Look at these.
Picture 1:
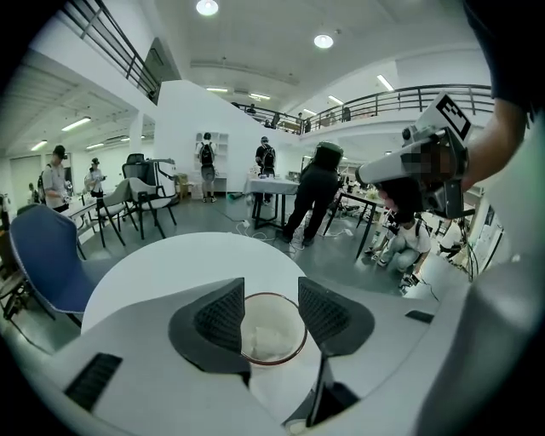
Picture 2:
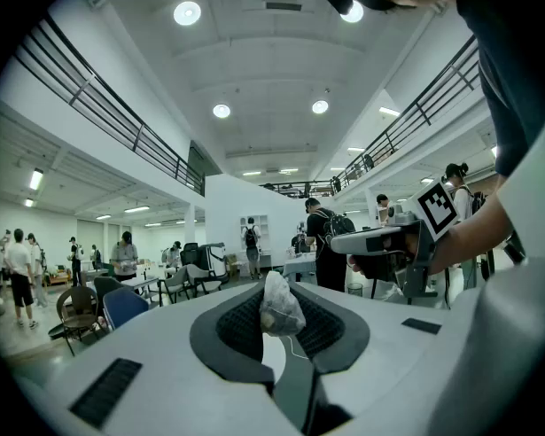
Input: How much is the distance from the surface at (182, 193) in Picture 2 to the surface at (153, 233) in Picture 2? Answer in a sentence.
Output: The estimated distance from the surface at (153, 233) in Picture 2 to the surface at (182, 193) in Picture 2 is 5.67 m.
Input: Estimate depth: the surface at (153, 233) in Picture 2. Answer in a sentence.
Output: Measured from the camera, the surface at (153, 233) in Picture 2 is 6.58 m away.
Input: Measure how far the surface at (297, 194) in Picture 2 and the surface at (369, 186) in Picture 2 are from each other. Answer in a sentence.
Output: The surface at (369, 186) in Picture 2 lies at a distance from the surface at (297, 194) in Picture 2 of about 3.79 m.
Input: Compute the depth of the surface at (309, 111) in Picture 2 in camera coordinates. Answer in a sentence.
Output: The z-distance from the camera to the surface at (309, 111) in Picture 2 is 4.70 m.
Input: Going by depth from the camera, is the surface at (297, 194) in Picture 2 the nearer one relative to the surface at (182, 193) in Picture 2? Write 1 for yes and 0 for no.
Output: 0
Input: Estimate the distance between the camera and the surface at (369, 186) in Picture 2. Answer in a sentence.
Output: From where the picture was taken, the surface at (369, 186) in Picture 2 is about 4.22 m away.
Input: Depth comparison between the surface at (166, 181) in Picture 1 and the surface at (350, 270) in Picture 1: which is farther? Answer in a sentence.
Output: Between the surface at (166, 181) in Picture 1 and the surface at (350, 270) in Picture 1, the greater distance from the camera belongs to the surface at (166, 181) in Picture 1.
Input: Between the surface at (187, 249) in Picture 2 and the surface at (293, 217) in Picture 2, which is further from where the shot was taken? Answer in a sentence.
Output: Comparing the surface at (293, 217) in Picture 2 with the surface at (187, 249) in Picture 2, the object at greater depth is the surface at (293, 217) in Picture 2.
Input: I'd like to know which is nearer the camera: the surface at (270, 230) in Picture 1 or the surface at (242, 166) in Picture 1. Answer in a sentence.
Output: Comparing how far the surface at (270, 230) in Picture 1 and the surface at (242, 166) in Picture 1 are from the camera, the nearer is the surface at (270, 230) in Picture 1.
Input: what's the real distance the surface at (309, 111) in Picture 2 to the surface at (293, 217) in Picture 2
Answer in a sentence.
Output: In the real scene, the surface at (309, 111) in Picture 2 and the surface at (293, 217) in Picture 2 are separated by 4.64 m, point to point.
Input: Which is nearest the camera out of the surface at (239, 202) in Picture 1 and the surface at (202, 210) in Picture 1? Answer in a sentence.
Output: Looking at the surface at (239, 202) in Picture 1 and the surface at (202, 210) in Picture 1, what sits nearer the lens is the surface at (202, 210) in Picture 1.
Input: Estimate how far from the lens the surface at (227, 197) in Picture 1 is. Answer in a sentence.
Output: The camera sees the surface at (227, 197) in Picture 1 at a depth of 4.06 m.
